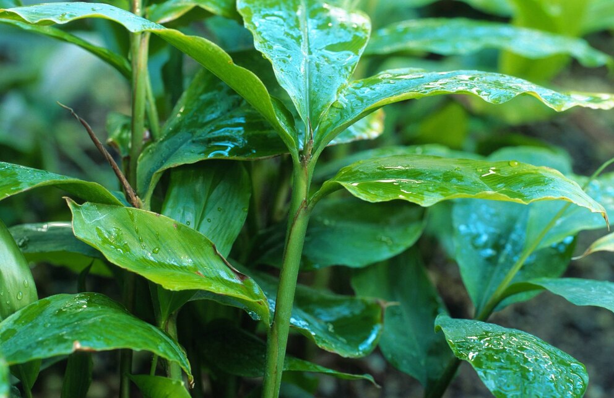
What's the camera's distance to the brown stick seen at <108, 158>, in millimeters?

About 508mm.

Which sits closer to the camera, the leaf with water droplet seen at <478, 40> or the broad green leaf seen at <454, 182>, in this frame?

The broad green leaf.

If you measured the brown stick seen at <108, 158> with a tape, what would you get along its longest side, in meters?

About 0.085m.

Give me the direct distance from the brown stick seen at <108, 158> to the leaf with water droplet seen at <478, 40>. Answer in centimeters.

About 37.4cm.

